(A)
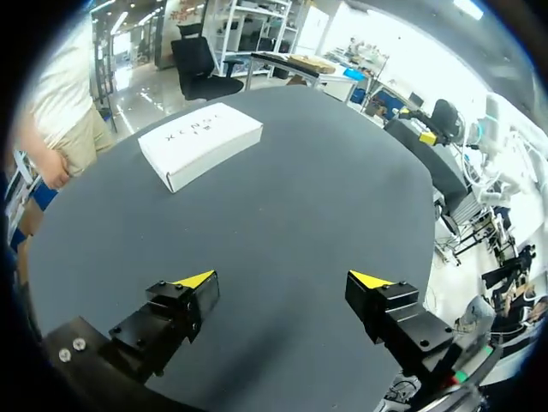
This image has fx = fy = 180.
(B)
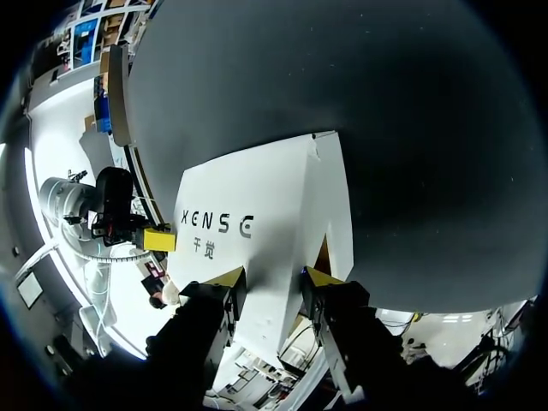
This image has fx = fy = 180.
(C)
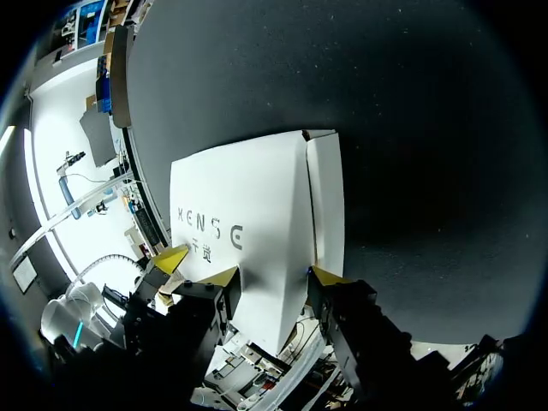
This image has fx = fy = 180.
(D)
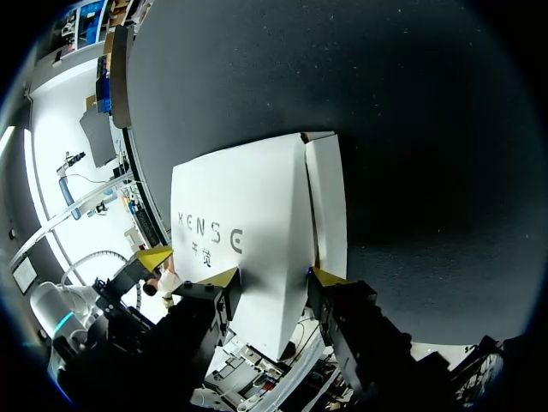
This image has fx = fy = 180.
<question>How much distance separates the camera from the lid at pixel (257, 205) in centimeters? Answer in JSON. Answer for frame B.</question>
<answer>{"answer_cm": 12.5}</answer>
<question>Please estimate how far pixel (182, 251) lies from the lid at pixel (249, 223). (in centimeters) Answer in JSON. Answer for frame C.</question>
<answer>{"answer_cm": 9.4}</answer>
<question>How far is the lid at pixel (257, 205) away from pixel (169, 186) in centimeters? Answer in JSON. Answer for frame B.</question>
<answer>{"answer_cm": 39.7}</answer>
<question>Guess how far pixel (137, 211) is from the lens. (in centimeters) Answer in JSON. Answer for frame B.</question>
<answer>{"answer_cm": 128.0}</answer>
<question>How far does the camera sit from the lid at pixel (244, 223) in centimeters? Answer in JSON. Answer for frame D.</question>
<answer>{"answer_cm": 11.4}</answer>
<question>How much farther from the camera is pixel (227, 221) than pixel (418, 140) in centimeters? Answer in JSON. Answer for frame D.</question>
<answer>{"answer_cm": 5.2}</answer>
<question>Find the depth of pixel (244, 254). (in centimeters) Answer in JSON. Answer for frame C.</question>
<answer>{"answer_cm": 11.5}</answer>
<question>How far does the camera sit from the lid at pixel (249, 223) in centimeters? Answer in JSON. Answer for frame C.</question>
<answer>{"answer_cm": 11.0}</answer>
